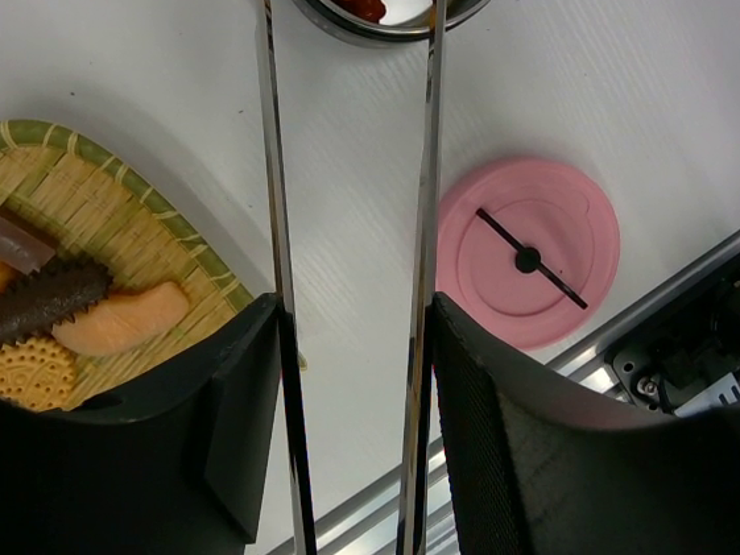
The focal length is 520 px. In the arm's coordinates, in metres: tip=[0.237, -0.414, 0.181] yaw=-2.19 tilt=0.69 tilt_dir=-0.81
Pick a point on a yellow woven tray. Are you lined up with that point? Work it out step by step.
Yellow woven tray: at (42, 169)
Spot straight below the gripper: (313, 219)
Gap right in the image ~ -0.141 m
Gap up in the image ~ 0.034 m
Image right, in the arm's axes = (cos(yaw), sin(yaw)) = (cos(-2.19), sin(-2.19)) = (-0.580, -0.814)
Image up, in the arm's axes = (-sin(yaw), cos(yaw)) = (0.814, -0.580)
Move = gap right * image right + gap up * image up = -0.141 * (-0.580, -0.814) + 0.034 * (0.814, -0.580) = (0.109, 0.095) m
New position = tip + move = (0.237, -0.414) + (0.109, 0.095) = (0.346, -0.319) m
Distance to move = sqrt(0.109**2 + 0.095**2) = 0.145 m
Lined up (within 0.02 m)? 0.145 >= 0.02, so no
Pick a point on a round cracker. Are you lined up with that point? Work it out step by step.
Round cracker: at (33, 373)
Spot straight below the gripper: (313, 219)
Gap right in the image ~ -0.158 m
Gap up in the image ~ -0.078 m
Image right, in the arm's axes = (cos(yaw), sin(yaw)) = (cos(-2.19), sin(-2.19)) = (-0.580, -0.814)
Image up, in the arm's axes = (-sin(yaw), cos(yaw)) = (0.814, -0.580)
Move = gap right * image right + gap up * image up = -0.158 * (-0.580, -0.814) + (-0.078) * (0.814, -0.580) = (0.028, 0.174) m
New position = tip + move = (0.237, -0.414) + (0.028, 0.174) = (0.265, -0.240) m
Distance to move = sqrt(0.028**2 + 0.174**2) = 0.176 m
Lined up (within 0.02 m)? 0.176 >= 0.02, so no
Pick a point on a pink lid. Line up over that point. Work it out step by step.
Pink lid: at (558, 212)
Spot straight below the gripper: (313, 219)
Gap right in the image ~ 0.148 m
Gap up in the image ~ 0.003 m
Image right, in the arm's axes = (cos(yaw), sin(yaw)) = (cos(-2.19), sin(-2.19)) = (-0.580, -0.814)
Image up, in the arm's axes = (-sin(yaw), cos(yaw)) = (0.814, -0.580)
Move = gap right * image right + gap up * image up = 0.148 * (-0.580, -0.814) + 0.003 * (0.814, -0.580) = (-0.083, -0.122) m
New position = tip + move = (0.237, -0.414) + (-0.083, -0.122) = (0.154, -0.536) m
Distance to move = sqrt((-0.083)**2 + (-0.122)**2) = 0.148 m
Already lined up (within 0.02 m)? 0.148 >= 0.02, so no
